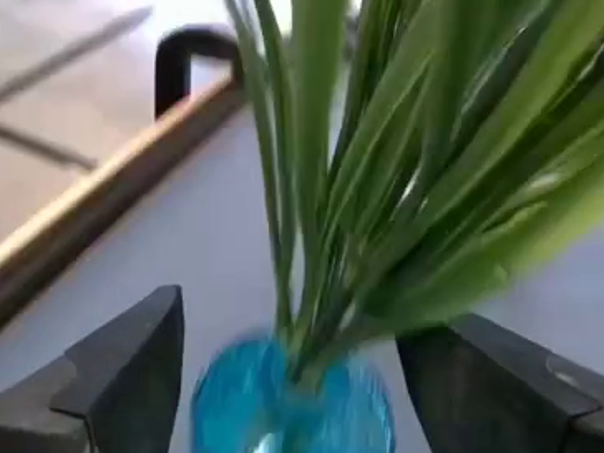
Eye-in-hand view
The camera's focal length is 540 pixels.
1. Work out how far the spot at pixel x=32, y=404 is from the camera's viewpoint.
roughly 5.8 cm
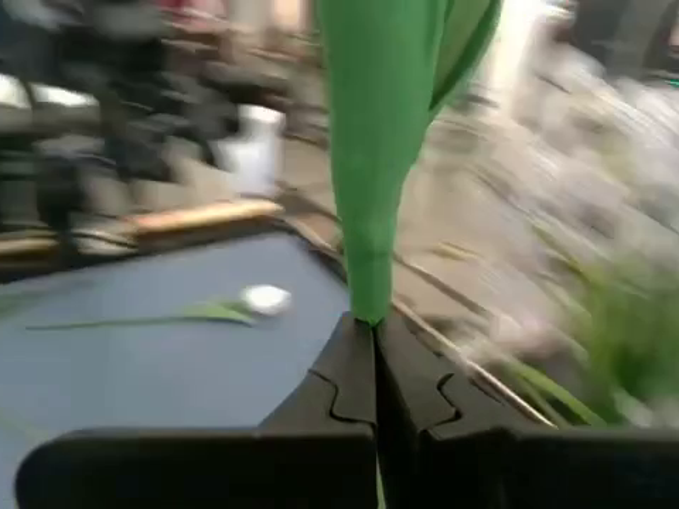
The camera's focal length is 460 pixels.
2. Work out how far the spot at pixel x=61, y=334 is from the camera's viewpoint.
roughly 55.5 cm
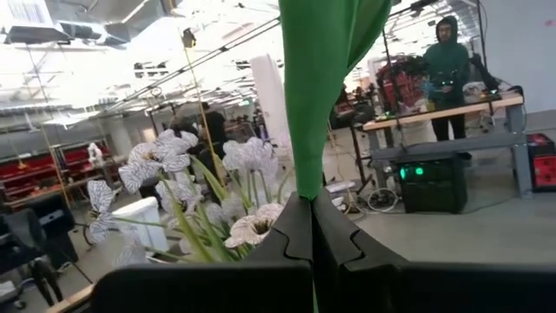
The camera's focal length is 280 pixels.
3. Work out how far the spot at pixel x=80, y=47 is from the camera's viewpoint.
roughly 400.9 cm
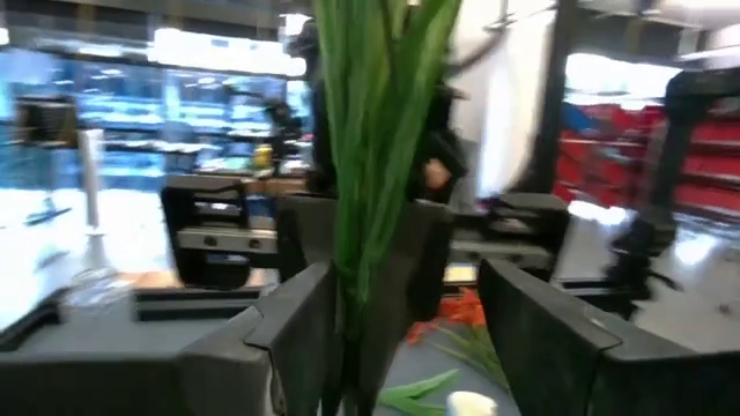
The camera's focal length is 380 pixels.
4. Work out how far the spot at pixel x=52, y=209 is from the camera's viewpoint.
roughly 356.5 cm
